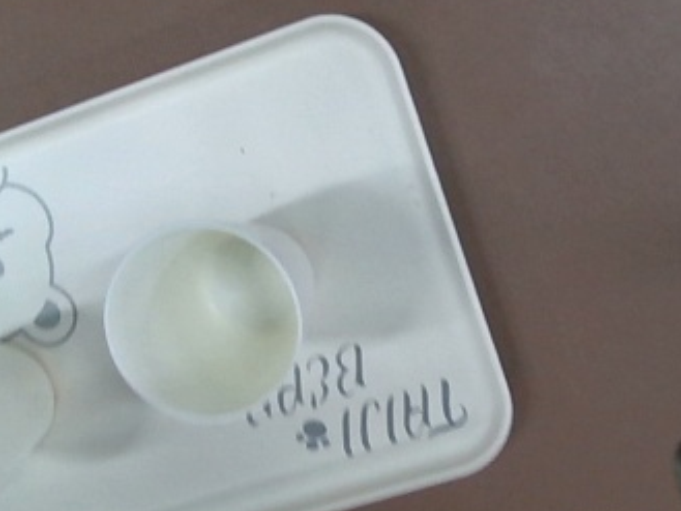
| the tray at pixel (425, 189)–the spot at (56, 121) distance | 17.7 cm |
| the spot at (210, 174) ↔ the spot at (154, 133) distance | 3.3 cm |
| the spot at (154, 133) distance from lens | 38.5 cm |
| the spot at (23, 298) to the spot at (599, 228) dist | 28.2 cm |
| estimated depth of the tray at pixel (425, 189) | 36.7 cm |
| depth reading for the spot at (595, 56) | 35.0 cm |
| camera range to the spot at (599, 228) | 36.1 cm |
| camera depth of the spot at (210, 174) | 38.3 cm |
